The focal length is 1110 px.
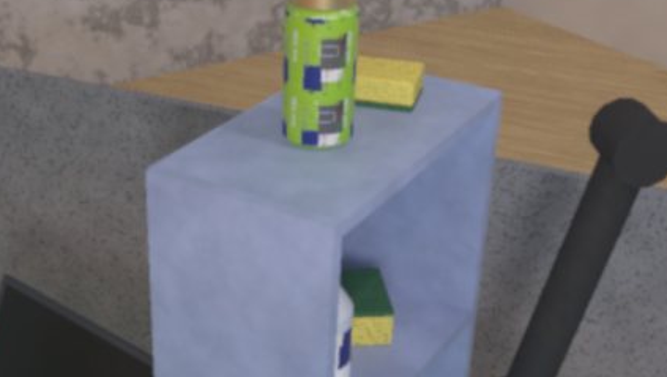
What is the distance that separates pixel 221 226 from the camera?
0.884 m

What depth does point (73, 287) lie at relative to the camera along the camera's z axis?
1908 millimetres

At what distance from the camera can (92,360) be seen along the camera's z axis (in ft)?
4.171

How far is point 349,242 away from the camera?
1.239 meters

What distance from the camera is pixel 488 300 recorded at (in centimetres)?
162.6

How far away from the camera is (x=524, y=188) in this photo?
1534mm

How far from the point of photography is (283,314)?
88.7 cm
